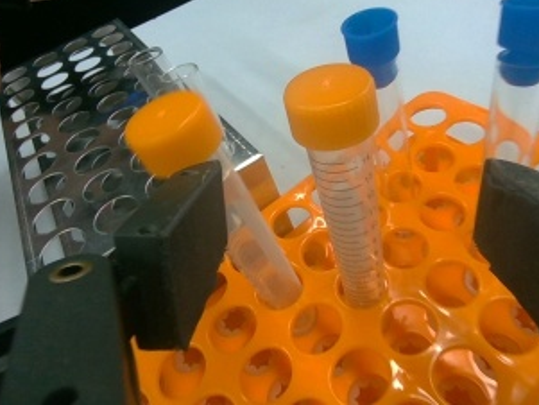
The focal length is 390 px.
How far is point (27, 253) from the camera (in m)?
0.154
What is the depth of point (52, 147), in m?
0.203
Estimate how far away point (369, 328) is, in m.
0.132
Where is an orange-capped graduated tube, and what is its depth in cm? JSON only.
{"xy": [172, 133], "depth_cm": 8.6}
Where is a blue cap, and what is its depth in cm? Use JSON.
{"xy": [369, 25], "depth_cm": 11.2}
